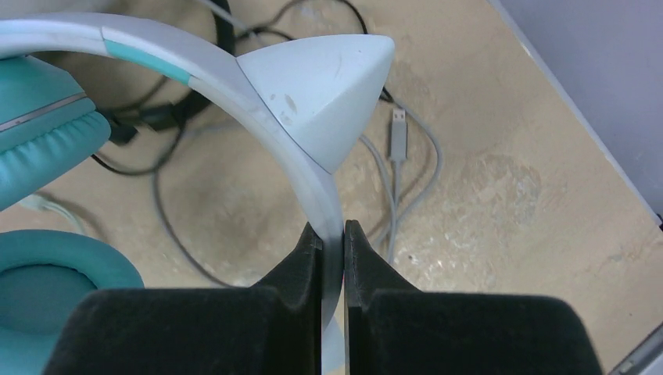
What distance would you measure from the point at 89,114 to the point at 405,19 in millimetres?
289

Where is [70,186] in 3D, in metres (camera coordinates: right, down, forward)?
(-0.228, -0.006, 0.286)

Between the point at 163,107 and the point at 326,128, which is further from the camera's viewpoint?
the point at 163,107

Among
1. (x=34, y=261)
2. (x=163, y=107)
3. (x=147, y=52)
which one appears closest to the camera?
(x=147, y=52)

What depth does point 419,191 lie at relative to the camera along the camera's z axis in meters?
0.315

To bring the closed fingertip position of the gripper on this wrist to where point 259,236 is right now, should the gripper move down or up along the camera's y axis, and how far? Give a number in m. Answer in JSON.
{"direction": "down", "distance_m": 0.023}

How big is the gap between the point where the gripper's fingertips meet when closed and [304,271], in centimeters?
6.2

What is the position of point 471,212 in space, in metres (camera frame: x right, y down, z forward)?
(0.125, 0.018, 0.319)

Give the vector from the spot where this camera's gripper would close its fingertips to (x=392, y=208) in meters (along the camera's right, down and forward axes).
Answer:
(0.051, -0.001, 0.155)

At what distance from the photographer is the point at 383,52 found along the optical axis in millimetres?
110

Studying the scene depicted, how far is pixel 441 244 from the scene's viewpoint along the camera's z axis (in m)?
0.315

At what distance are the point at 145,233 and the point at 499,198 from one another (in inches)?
12.71

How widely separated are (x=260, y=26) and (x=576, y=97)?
0.325 m

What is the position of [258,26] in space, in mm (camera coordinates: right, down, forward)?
(-73, -153, 309)

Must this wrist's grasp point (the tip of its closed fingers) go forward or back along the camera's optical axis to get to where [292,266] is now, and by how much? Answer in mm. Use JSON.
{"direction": "back", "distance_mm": 57}

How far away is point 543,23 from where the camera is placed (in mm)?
338

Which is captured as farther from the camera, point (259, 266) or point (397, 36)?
point (397, 36)

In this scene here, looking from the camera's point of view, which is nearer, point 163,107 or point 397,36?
point 163,107

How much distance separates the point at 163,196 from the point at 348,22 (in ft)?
0.758

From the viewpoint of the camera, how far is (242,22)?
30.7cm

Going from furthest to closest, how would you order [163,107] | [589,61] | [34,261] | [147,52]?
[589,61] → [163,107] → [34,261] → [147,52]

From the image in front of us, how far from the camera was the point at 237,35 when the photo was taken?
1.004 ft

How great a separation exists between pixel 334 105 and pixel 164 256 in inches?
9.87

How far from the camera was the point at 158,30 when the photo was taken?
0.097 metres

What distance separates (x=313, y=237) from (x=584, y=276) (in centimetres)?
33.1

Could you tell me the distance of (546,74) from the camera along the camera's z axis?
0.337m

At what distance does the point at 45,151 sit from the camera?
0.106m
